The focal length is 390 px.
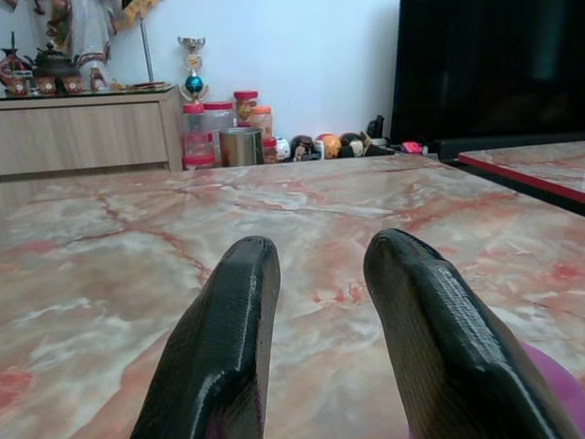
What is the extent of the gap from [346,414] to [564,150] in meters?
1.036

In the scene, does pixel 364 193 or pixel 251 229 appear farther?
pixel 364 193

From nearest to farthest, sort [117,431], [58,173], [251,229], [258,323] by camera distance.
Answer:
1. [258,323]
2. [117,431]
3. [251,229]
4. [58,173]

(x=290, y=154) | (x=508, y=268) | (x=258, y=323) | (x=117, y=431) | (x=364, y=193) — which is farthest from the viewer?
(x=290, y=154)

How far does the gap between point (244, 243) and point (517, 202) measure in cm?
65.7

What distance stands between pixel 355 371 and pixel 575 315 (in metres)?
0.218

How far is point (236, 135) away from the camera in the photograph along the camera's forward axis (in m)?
1.205

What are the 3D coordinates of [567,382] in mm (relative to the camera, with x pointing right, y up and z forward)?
(123, -73, 168)

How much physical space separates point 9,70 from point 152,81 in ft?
1.360

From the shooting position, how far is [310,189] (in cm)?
71.8

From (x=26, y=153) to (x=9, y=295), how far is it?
63.2 centimetres

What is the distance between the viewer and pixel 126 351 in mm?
311

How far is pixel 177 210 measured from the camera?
626 millimetres

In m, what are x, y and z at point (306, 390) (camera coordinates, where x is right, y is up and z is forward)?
(0.010, -0.121, 0.267)

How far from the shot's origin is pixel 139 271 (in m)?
0.434

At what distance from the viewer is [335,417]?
0.807ft

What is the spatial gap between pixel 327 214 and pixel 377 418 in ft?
1.216

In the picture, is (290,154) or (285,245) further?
(290,154)

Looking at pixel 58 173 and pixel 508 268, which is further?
pixel 58 173

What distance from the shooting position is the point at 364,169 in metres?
0.868

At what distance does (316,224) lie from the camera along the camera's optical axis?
0.553m

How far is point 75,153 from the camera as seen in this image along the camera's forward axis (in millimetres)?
909

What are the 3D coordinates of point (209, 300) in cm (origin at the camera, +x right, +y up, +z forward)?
(-1.5, -1.5, 6.8)
